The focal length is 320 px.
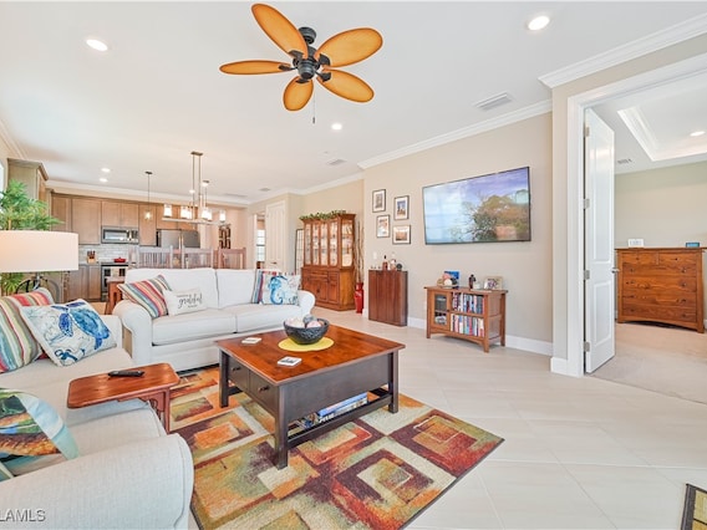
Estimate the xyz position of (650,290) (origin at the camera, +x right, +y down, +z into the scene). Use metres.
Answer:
(4.61, 0.40, 4.94)

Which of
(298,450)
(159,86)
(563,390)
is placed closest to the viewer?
(298,450)

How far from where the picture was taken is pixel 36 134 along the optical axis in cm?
436

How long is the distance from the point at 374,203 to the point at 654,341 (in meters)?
4.27

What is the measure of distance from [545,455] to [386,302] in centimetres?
344

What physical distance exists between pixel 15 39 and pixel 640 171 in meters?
7.94

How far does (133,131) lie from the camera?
166 inches

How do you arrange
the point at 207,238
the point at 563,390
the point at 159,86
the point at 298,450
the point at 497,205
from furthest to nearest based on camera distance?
the point at 207,238, the point at 497,205, the point at 159,86, the point at 563,390, the point at 298,450

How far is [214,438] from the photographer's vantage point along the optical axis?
1.90m

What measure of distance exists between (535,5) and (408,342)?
330cm

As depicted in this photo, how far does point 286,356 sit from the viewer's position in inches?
77.1

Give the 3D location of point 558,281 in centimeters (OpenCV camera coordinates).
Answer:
(190, 16, 296)

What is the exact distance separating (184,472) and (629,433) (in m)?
2.46

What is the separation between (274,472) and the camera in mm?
1614

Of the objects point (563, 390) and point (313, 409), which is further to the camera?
point (563, 390)

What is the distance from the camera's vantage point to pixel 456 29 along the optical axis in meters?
2.31

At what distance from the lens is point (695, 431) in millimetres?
1978

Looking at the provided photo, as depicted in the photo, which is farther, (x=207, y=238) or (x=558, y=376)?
(x=207, y=238)

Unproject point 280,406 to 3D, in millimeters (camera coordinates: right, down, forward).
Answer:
(-369, 717, 1638)

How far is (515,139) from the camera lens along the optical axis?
370 centimetres

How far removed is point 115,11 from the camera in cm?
215

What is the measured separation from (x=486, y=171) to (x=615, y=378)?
2553 millimetres

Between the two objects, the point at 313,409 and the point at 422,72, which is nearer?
the point at 313,409
